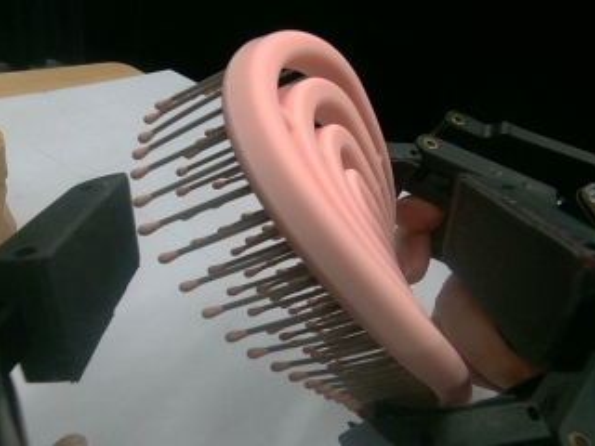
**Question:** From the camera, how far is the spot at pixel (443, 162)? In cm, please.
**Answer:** About 14 cm.

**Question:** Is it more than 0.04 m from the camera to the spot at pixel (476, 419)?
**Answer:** Yes.

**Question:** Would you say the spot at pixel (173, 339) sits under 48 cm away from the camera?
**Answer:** Yes.

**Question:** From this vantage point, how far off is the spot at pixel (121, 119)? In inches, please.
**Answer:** The spot at pixel (121, 119) sits about 16 in away.

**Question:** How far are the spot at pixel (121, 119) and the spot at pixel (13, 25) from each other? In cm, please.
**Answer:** It's about 197 cm.

